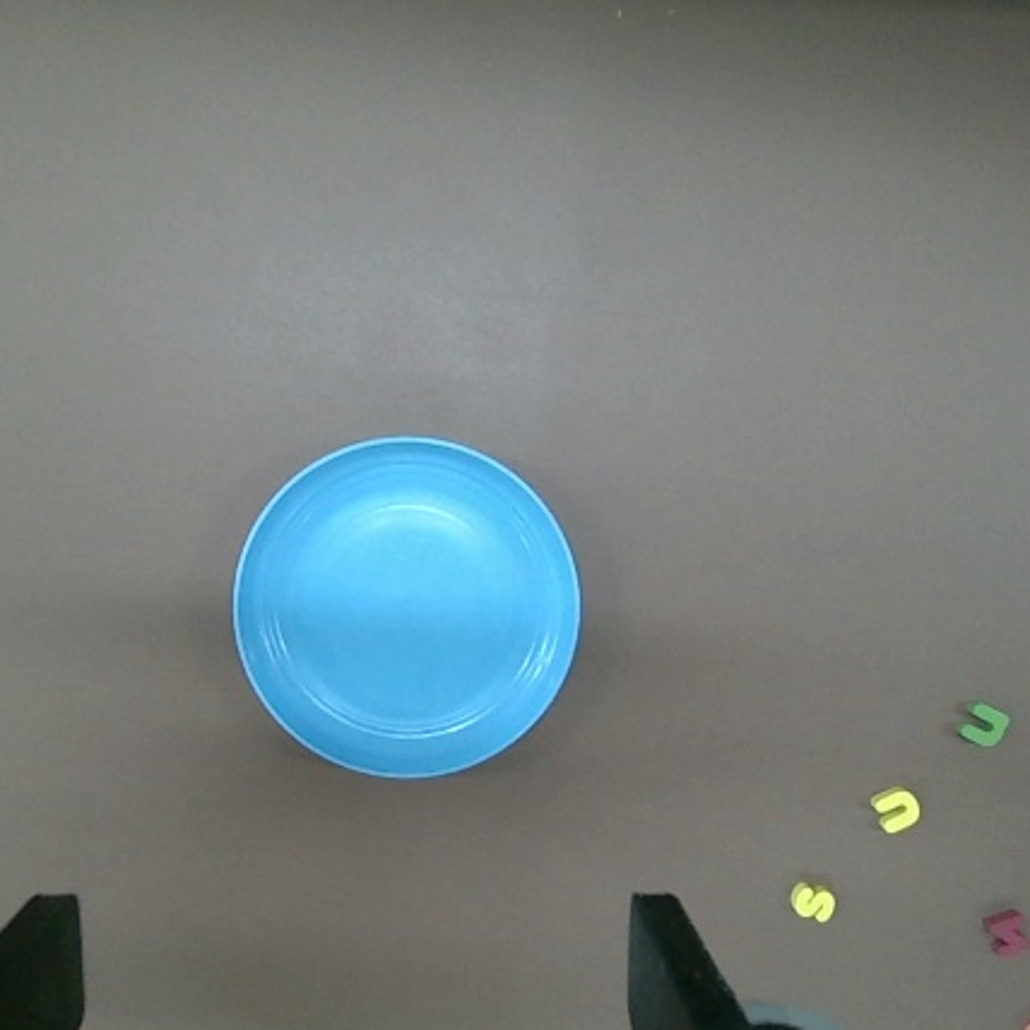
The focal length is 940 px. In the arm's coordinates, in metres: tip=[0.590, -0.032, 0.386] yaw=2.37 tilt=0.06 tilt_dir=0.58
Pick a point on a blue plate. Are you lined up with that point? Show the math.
Blue plate: at (405, 593)
Spot straight below the gripper: (408, 568)
Gap right in the image ≈ -0.002 m
Gap up in the image ≈ -0.015 m
Image right, in the arm's axes = (cos(yaw), sin(yaw)) = (cos(2.37), sin(2.37)) = (-0.717, 0.697)
Image up, in the arm's axes = (-sin(yaw), cos(yaw)) = (-0.697, -0.717)
Move = gap right × image right + gap up × image up = -0.002 × (-0.717, 0.697) + (-0.015) × (-0.697, -0.717) = (0.012, 0.009) m
Goal = tip + move = (0.590, -0.032) + (0.012, 0.009) = (0.602, -0.023) m
Length of the move = √(0.012² + 0.009²) = 0.015 m
Lined up (within 0.02 m)? 0.015 < 0.02, so yes
